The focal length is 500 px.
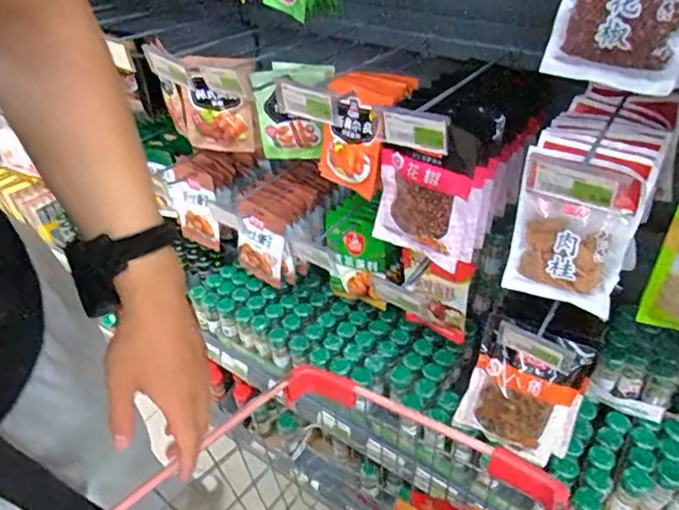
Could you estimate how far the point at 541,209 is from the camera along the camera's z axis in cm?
57.1

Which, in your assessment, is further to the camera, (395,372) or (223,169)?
(223,169)

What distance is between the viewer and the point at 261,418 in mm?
1144

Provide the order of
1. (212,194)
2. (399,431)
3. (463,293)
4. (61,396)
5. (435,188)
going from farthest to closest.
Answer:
(212,194), (399,431), (463,293), (435,188), (61,396)

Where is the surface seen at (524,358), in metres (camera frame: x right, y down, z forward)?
(0.252, 0.141, 0.662)

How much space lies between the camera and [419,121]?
554mm

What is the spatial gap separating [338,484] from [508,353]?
0.559 meters

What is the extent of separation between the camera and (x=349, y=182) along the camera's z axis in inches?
30.66

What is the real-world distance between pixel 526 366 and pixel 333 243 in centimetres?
42.0

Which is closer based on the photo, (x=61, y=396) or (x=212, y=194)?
(x=61, y=396)

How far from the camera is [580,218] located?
545 mm

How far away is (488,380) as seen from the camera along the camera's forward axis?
0.692 m

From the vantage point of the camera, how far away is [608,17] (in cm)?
45.9

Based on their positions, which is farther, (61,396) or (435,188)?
(435,188)

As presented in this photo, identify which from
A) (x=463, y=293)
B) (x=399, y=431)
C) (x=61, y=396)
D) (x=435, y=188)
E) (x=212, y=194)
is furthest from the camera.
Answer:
(x=212, y=194)

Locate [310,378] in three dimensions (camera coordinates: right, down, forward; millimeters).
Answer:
(-35, 154, 626)

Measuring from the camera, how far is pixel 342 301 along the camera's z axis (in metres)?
1.038

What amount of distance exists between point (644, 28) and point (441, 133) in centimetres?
21.3

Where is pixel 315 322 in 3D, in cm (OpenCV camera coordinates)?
(-4.7, 13.8, 101.3)

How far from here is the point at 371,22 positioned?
2.822 feet

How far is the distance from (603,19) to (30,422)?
2.122 feet

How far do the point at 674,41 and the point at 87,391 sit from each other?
0.671m

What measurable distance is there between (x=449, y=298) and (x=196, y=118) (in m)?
0.537
